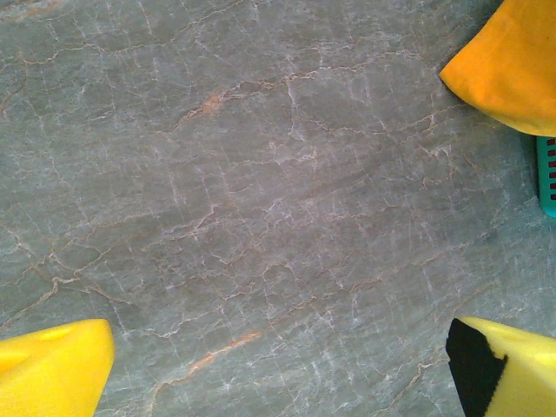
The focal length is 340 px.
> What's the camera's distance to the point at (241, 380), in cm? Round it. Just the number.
24
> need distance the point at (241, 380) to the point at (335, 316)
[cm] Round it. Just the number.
8
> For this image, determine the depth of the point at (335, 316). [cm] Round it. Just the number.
27
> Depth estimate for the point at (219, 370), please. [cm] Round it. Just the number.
24
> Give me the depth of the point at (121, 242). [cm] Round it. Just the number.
22
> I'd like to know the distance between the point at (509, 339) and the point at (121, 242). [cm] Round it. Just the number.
21
